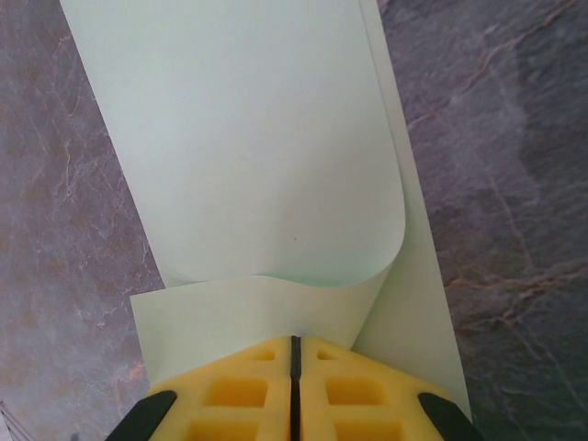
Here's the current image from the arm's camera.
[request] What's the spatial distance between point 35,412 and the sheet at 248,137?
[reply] It comes to 462 millimeters.
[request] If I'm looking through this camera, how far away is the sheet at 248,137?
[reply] I'd estimate 85 millimeters.
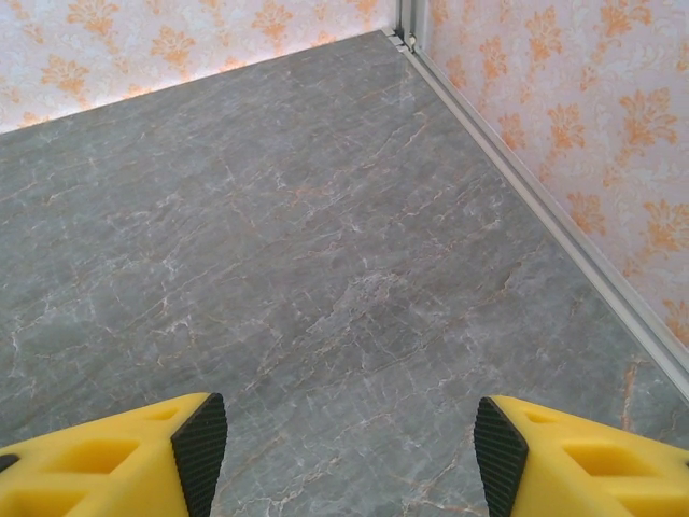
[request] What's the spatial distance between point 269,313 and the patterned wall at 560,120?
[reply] It comes to 358 millimeters.
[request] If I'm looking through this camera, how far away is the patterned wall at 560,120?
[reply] I'd estimate 440 millimeters.
